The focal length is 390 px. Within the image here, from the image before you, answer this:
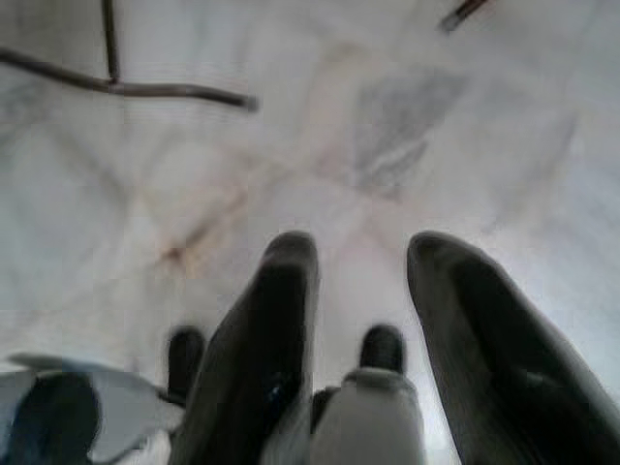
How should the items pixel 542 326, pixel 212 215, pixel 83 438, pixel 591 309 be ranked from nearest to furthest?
pixel 542 326 < pixel 83 438 < pixel 591 309 < pixel 212 215

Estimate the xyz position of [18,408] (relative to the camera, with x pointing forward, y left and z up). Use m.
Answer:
(0.296, 0.221, -0.134)

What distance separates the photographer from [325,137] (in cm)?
70.0

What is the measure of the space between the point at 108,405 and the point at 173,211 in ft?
1.425

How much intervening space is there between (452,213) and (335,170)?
0.210 metres

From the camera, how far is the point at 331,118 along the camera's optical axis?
0.705 m

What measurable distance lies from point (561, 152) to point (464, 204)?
0.559ft

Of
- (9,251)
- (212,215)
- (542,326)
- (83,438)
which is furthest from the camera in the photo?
(9,251)

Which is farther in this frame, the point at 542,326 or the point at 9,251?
the point at 9,251

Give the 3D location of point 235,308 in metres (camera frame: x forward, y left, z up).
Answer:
(0.074, 0.014, -0.015)

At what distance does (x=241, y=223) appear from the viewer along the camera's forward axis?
2.293 feet

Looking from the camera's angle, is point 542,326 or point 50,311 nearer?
point 542,326

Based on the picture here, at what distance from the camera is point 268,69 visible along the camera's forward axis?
0.768 m

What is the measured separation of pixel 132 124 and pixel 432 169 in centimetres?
61.8

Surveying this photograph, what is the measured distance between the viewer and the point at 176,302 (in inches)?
27.38

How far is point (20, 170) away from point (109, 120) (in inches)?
9.53

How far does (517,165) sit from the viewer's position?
625 mm

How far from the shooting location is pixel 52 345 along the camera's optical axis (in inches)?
29.20

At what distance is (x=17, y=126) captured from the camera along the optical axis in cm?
88.5

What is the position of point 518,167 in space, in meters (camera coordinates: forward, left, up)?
(0.625, -0.337, 0.104)

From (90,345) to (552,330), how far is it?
81.6cm

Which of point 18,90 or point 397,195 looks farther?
point 18,90

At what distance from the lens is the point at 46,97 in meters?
0.878
